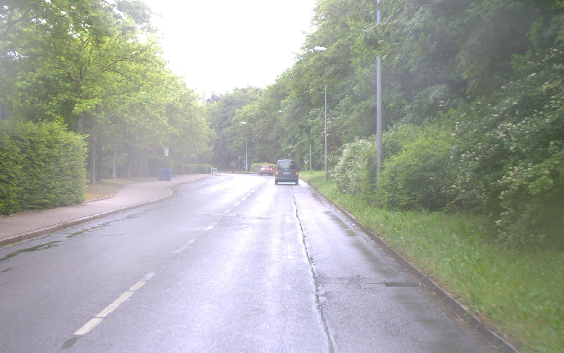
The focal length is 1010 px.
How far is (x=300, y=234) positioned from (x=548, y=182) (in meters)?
9.71

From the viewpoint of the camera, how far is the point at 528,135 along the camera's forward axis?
11.8 meters

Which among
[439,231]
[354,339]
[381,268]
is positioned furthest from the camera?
[439,231]

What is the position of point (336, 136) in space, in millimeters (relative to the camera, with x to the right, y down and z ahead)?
(3750, -2431, 66842)

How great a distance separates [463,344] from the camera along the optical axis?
28.4ft

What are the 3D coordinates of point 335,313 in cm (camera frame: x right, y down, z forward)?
(57, 144, 1039)

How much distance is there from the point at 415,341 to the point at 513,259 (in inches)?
146

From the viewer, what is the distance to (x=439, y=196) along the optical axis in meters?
22.3

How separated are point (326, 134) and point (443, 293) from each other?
56798 mm

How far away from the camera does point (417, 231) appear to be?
17.6 metres

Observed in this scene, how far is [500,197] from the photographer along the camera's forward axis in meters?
13.8

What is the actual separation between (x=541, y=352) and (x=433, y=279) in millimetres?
5385

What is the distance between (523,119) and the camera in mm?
13207

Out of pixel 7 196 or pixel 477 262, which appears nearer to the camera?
pixel 477 262

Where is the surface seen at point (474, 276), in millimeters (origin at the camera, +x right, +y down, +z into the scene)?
(2121, 1116, 10972)

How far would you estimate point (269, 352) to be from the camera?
811 centimetres

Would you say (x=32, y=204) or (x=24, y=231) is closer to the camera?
(x=24, y=231)

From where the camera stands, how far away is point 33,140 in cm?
2847

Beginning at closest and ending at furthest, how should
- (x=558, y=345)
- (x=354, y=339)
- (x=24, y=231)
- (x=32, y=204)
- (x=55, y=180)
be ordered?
(x=558, y=345) < (x=354, y=339) < (x=24, y=231) < (x=32, y=204) < (x=55, y=180)

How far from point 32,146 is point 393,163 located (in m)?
10.1

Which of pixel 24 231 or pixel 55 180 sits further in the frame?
pixel 55 180

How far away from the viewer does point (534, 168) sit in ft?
40.3

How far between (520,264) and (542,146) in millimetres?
1475
